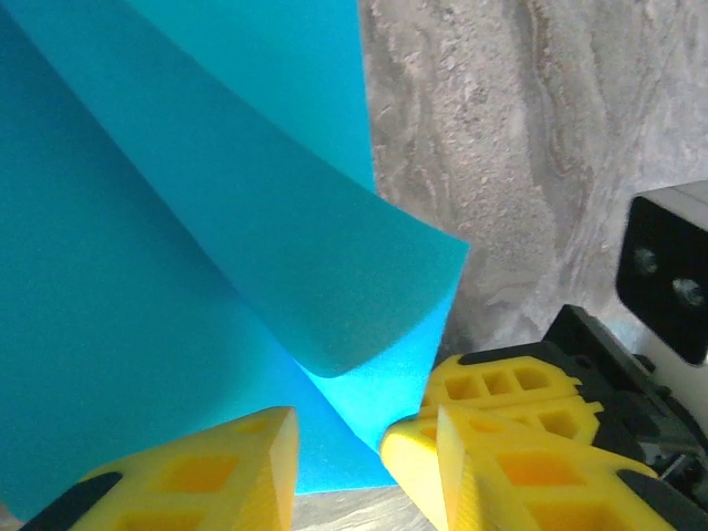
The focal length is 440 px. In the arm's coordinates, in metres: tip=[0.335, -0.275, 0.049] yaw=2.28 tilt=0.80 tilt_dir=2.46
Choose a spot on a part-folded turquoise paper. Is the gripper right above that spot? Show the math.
Part-folded turquoise paper: pixel (188, 196)
Where the gripper would land: (287, 377)
Error right in the picture ≈ -0.022 m
Error up in the picture ≈ 0.051 m
Picture right, in the arm's axes = (cos(yaw), sin(yaw)) = (cos(2.28), sin(2.28)) = (-0.651, 0.759)
Picture up, in the arm's axes = (-sin(yaw), cos(yaw)) = (-0.759, -0.651)
Move = error right × picture right + error up × picture up = -0.022 × (-0.651, 0.759) + 0.051 × (-0.759, -0.651) = (-0.024, -0.050) m
Goal = tip + move = (0.335, -0.275) + (-0.024, -0.050) = (0.311, -0.325) m
Distance to move = √((-0.024)² + (-0.050)²) = 0.055 m
Lined up (within 0.02 m)? 0.055 ≥ 0.02, so no
